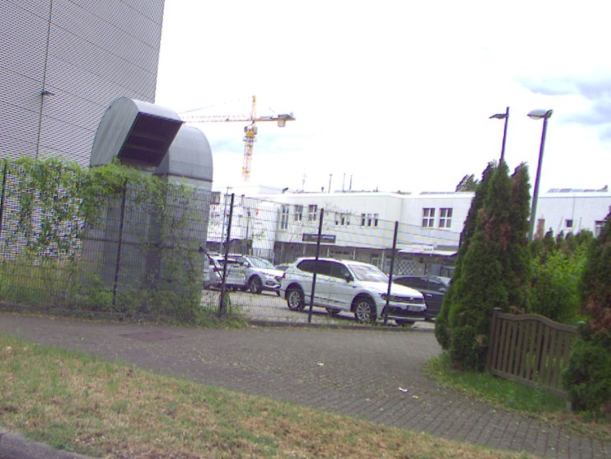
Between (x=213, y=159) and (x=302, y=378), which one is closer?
(x=302, y=378)

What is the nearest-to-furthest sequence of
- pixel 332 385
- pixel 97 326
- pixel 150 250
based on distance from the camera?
pixel 332 385 < pixel 97 326 < pixel 150 250

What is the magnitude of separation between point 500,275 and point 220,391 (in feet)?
19.1

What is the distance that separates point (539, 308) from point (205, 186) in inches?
280

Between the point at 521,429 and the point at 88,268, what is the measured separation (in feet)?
25.0

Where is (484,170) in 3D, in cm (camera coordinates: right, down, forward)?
(294, -94, 1244)

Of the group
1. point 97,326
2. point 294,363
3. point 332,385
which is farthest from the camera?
point 97,326

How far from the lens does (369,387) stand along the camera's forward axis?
9.34m

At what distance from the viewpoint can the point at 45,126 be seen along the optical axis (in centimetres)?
2379

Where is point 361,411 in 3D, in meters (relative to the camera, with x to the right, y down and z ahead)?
(0.60, 1.94, 7.66)

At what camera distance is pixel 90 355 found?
7.66 meters

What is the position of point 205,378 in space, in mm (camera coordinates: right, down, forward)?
(-1245, 1804, 8378)

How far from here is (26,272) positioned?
46.6ft

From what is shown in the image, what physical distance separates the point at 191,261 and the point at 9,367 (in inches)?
295

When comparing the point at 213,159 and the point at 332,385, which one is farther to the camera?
the point at 213,159

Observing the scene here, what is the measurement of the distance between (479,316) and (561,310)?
1399 millimetres

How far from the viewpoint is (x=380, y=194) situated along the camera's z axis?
82.5 metres

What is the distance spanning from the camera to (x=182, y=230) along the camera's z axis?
13.4 metres

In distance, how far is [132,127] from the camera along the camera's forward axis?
513 inches

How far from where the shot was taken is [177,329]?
1272cm

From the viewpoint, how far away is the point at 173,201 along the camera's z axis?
44.0 ft

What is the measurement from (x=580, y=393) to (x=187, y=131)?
32.5 feet

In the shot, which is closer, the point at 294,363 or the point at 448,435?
the point at 448,435
